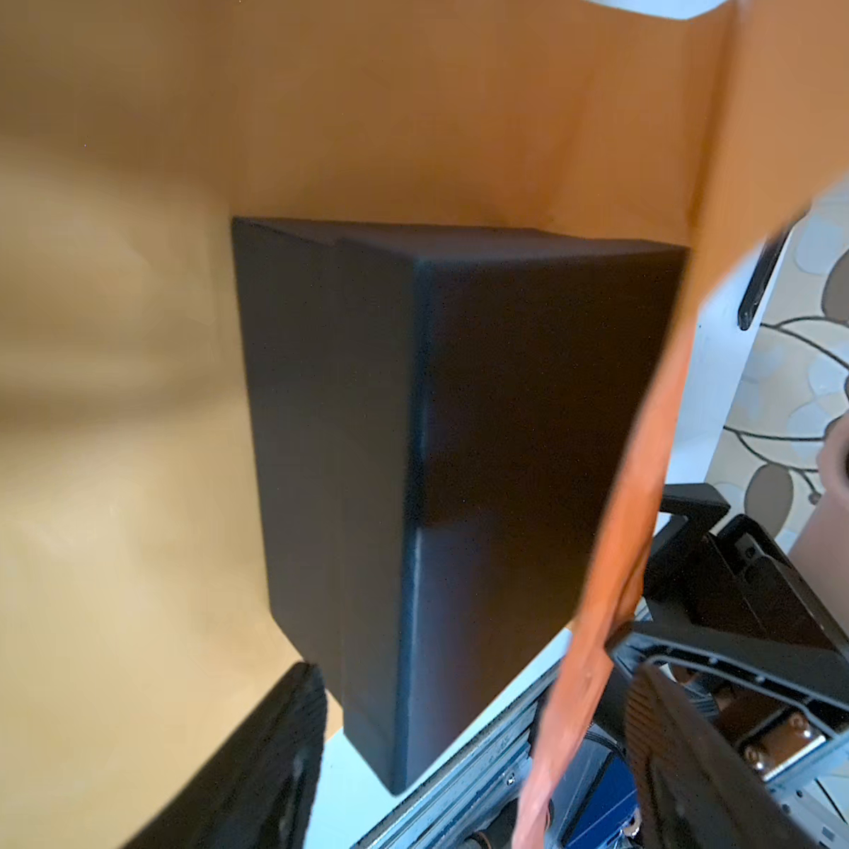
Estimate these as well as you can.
The arm's lateral step to align the jaws with the box located at (464, 441) is 3 mm left.
The side-to-side move that centers the gripper on the paper located at (22, 368) is 95 mm left.
Along the gripper's pointing direction, the paper located at (22, 368) lies ahead of the fingertips by 30 mm.
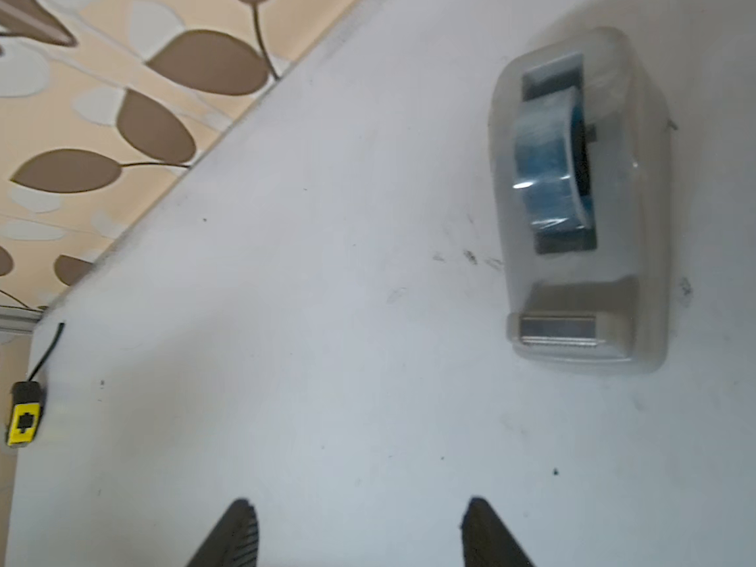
The arm's lateral step to align the jaws with the tape dispenser located at (581, 208) is 78 mm right.
Along the gripper's pointing direction, the tape dispenser located at (581, 208) lies ahead of the fingertips by 87 mm.
